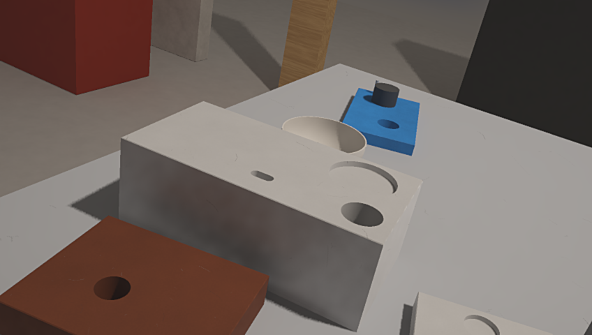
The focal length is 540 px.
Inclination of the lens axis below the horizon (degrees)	27
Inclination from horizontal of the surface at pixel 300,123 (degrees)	86
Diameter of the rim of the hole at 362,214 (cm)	2.7
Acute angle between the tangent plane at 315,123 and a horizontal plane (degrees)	86
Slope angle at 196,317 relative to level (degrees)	0
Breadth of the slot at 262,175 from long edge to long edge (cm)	0.8
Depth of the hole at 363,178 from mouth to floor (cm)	0.4
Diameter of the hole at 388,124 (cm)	2.7
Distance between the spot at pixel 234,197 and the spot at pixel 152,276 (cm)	7.0
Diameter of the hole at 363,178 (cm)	5.0
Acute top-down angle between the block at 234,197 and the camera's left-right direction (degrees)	26
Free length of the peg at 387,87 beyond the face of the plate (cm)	2.1
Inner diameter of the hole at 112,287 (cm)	2.0
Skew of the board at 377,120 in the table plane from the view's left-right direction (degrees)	76
